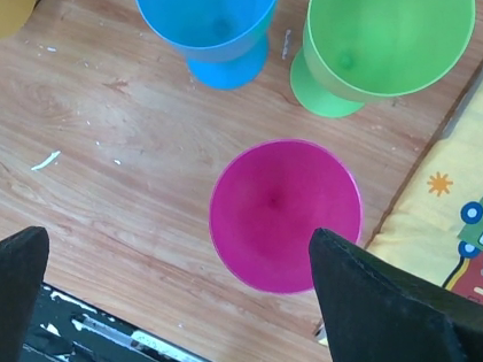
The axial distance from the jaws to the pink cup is 126 mm.
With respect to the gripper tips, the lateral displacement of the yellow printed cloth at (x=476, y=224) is 238 mm right.
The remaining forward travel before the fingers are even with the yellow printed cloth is 128 mm.
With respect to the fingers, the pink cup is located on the right.
